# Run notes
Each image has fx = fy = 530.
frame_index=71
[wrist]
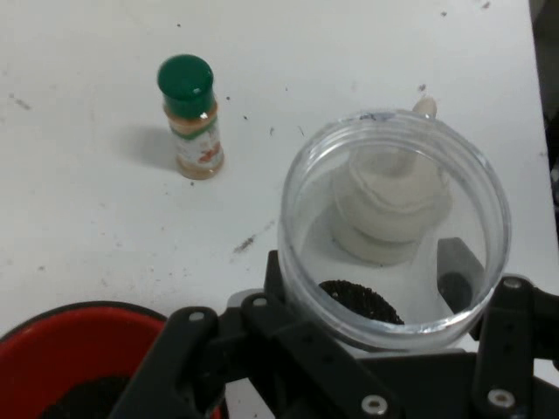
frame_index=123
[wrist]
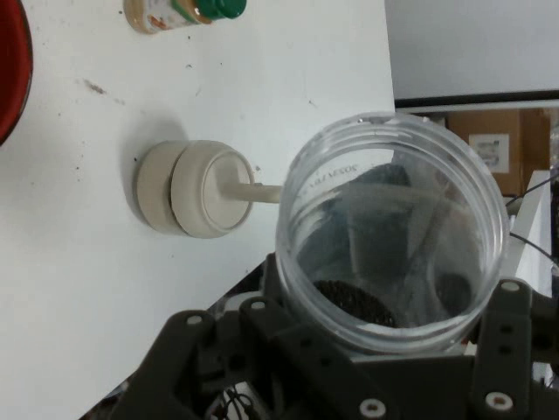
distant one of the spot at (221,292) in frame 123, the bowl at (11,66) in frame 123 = the spot at (221,292) in frame 123
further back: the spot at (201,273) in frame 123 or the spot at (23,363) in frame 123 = the spot at (201,273) in frame 123
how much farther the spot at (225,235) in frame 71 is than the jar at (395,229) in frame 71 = 0.07 metres
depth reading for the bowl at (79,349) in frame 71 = 0.33 metres
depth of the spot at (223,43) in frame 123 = 0.54 metres
